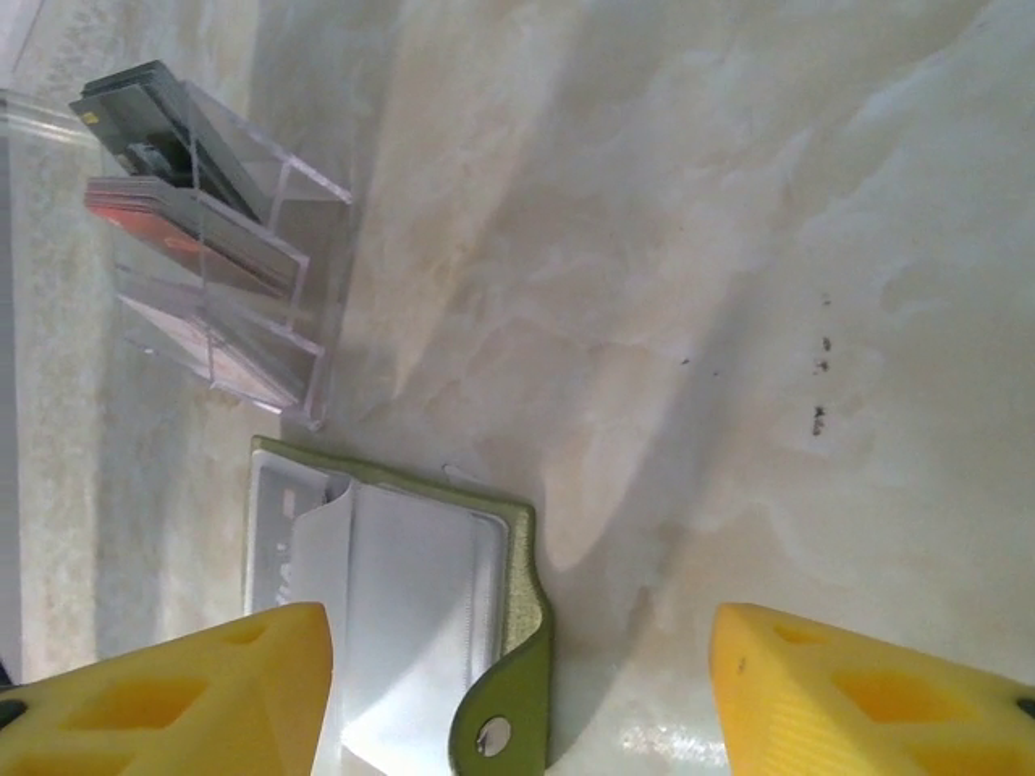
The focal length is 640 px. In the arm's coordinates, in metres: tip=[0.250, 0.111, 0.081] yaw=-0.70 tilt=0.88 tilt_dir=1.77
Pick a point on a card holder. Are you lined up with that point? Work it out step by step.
Card holder: at (405, 631)
Going straight down, the gripper lands at: (733, 558)
Gap right in the picture ≈ -0.108 m
Gap up in the picture ≈ -0.036 m
Picture right, in the arm's axes = (cos(yaw), sin(yaw)) = (cos(-0.70), sin(-0.70)) = (0.765, -0.644)
Picture up, in the arm's axes = (-sin(yaw), cos(yaw)) = (0.644, 0.765)
Move = gap right × picture right + gap up × picture up = -0.108 × (0.765, -0.644) + (-0.036) × (0.644, 0.765) = (-0.106, 0.042) m
New position = tip + move = (0.250, 0.111) + (-0.106, 0.042) = (0.144, 0.153) m
Length of the move = √((-0.106)² + 0.042²) = 0.114 m
Lined up (within 0.02 m)? 0.114 ≥ 0.02, so no
